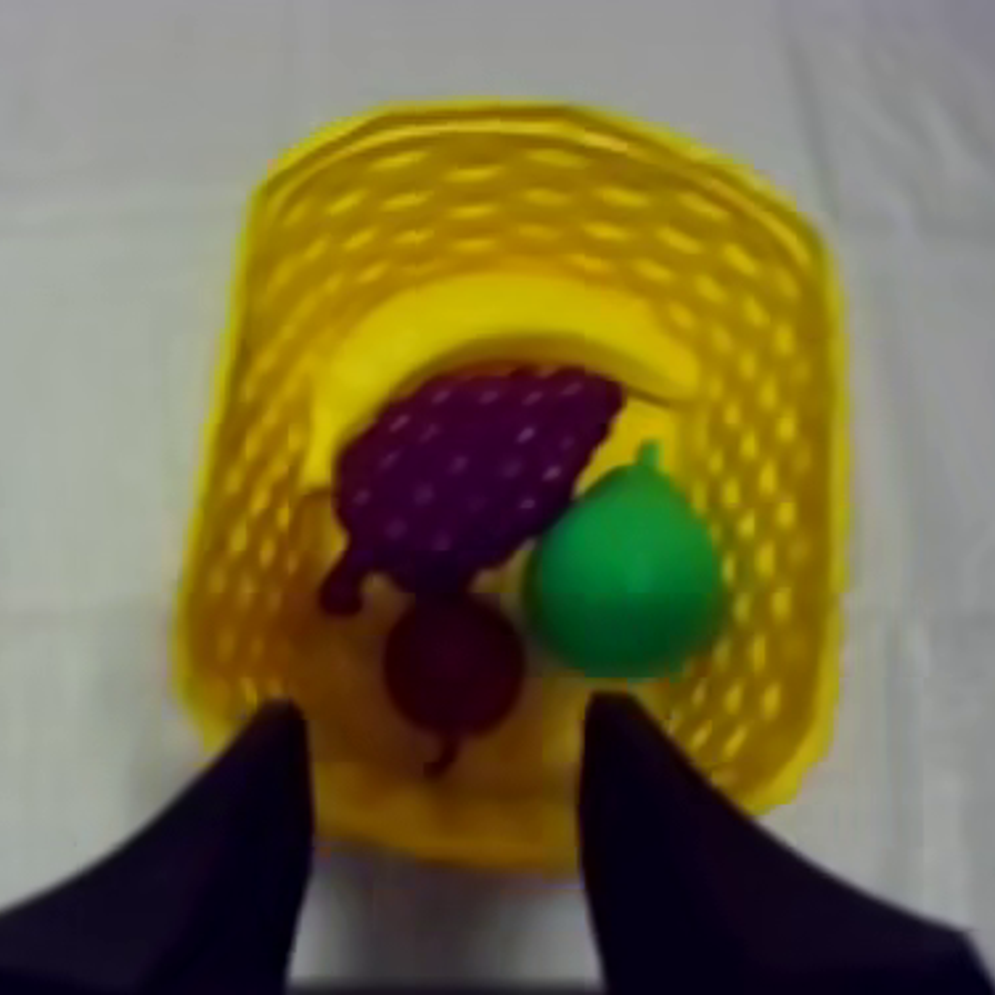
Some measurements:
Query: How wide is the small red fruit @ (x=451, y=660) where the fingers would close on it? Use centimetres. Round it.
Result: about 5 centimetres
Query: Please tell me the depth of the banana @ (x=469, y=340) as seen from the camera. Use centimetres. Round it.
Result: about 35 centimetres
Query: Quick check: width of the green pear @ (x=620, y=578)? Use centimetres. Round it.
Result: about 7 centimetres
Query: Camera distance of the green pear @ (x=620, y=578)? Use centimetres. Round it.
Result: about 31 centimetres
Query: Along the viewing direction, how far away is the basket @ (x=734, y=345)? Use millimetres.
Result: about 354 millimetres
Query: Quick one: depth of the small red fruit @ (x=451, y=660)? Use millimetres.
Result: about 337 millimetres
